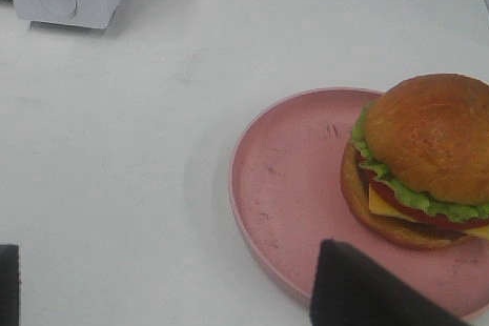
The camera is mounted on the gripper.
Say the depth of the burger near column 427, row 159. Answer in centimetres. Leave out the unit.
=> 33.3
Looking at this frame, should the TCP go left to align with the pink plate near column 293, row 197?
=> no
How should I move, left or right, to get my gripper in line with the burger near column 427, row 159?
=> right
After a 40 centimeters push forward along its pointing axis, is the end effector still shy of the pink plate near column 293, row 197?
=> no
